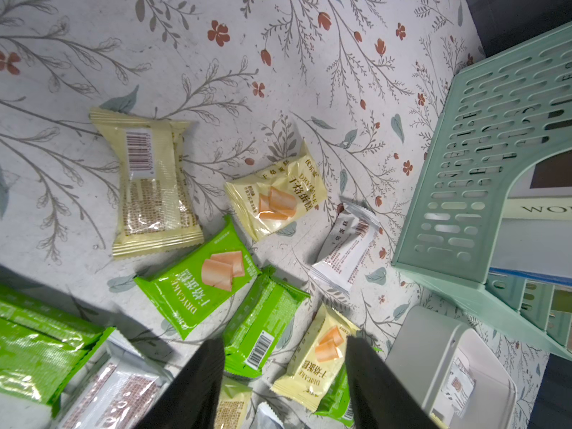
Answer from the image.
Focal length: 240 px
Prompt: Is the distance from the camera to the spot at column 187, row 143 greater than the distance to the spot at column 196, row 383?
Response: Yep

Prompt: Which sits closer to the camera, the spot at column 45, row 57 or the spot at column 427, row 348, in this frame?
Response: The spot at column 45, row 57

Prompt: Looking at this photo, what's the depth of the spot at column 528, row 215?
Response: 22.8 centimetres

